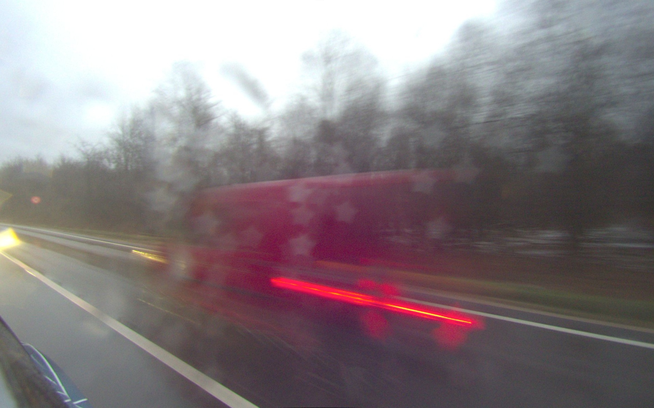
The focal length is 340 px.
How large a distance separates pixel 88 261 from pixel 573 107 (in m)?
14.2

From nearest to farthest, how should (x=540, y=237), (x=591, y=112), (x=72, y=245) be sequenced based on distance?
(x=540, y=237), (x=591, y=112), (x=72, y=245)

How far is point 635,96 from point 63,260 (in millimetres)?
15862

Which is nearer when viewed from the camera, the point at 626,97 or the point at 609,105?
the point at 626,97

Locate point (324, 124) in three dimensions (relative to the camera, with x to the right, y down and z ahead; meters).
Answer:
(0.01, -0.55, 2.43)

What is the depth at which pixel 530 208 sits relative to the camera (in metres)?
1.90

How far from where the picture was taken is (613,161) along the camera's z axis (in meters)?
9.99

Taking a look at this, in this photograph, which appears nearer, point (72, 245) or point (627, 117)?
point (627, 117)

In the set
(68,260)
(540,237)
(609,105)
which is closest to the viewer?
(540,237)

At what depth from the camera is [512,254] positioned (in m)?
1.93

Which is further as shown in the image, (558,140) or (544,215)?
(558,140)

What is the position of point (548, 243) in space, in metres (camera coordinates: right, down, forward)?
(1.22, 0.22, 1.83)

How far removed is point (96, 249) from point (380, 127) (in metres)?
14.5

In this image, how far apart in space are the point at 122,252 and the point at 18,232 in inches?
1353

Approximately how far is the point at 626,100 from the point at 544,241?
9.35 meters

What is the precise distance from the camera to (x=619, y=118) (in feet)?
33.5

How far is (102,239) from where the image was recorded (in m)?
17.8

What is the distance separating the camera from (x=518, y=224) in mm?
1946

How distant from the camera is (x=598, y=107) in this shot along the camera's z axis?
9184 mm

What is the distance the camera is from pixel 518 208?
1.95 meters

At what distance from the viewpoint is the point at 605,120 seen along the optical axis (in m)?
10.9

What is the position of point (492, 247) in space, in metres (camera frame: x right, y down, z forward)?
(1.00, 0.26, 1.99)

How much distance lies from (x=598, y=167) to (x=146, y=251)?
15.4 m
